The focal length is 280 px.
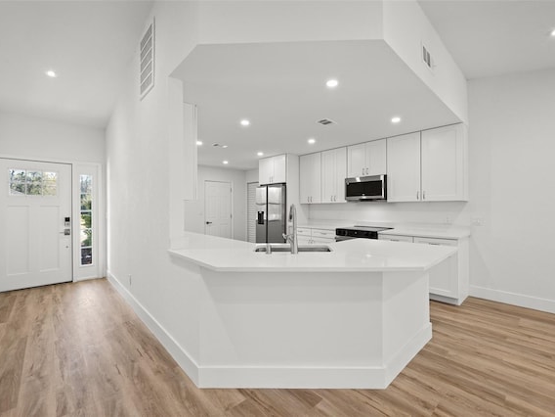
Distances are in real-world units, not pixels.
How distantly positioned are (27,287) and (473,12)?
6462mm

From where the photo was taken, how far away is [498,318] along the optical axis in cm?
286

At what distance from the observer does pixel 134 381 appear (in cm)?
196

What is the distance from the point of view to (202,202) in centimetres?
729

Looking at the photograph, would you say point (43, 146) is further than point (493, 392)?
Yes

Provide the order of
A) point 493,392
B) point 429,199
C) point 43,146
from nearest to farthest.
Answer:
point 493,392 < point 429,199 < point 43,146

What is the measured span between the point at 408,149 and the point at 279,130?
1.89 m

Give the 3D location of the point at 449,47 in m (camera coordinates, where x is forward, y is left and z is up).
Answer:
(2.77, -1.78, 1.65)

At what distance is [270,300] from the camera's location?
1832mm

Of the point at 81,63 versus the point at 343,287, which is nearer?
the point at 343,287

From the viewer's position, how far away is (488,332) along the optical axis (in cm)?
255

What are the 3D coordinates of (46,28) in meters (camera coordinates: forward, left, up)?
(2.54, 2.03, 1.58)

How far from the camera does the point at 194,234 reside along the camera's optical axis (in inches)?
126

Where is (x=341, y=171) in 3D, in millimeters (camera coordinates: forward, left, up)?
(4919, -1155, 658)

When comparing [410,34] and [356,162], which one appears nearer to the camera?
[410,34]

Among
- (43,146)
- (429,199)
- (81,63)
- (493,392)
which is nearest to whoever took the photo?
(493,392)

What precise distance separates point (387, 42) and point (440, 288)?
115 inches

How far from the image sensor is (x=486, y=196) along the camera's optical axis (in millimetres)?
3433

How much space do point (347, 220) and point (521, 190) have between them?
260 centimetres

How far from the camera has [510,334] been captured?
251 centimetres

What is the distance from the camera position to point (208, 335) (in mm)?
1888

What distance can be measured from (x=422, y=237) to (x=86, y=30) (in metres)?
4.14

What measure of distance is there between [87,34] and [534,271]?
5334mm
